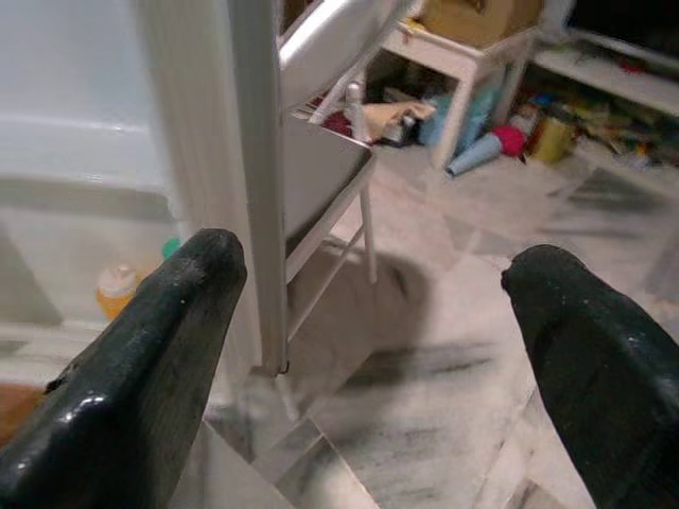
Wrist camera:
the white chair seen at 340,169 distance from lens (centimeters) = 77.0
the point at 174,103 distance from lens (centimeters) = 26.2
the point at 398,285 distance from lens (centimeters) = 111.9
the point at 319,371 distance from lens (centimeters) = 92.9
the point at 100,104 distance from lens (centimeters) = 33.5
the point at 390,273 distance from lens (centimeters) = 114.7
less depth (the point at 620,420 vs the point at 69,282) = point at 620,420
